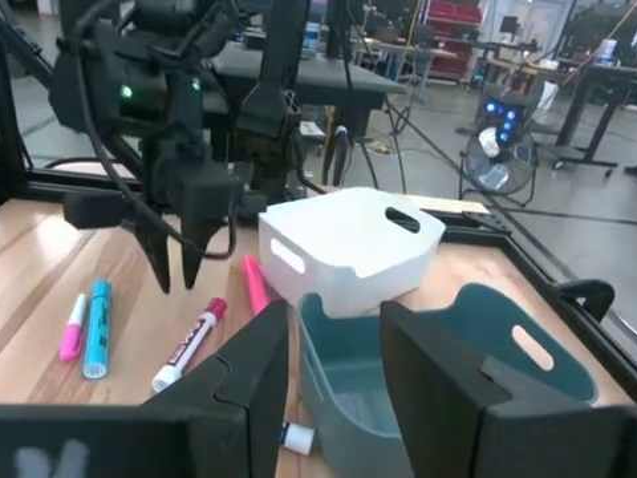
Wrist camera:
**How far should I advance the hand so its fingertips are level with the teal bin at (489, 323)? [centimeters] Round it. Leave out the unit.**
25

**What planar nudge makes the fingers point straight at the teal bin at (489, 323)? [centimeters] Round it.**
right 17, then down 16

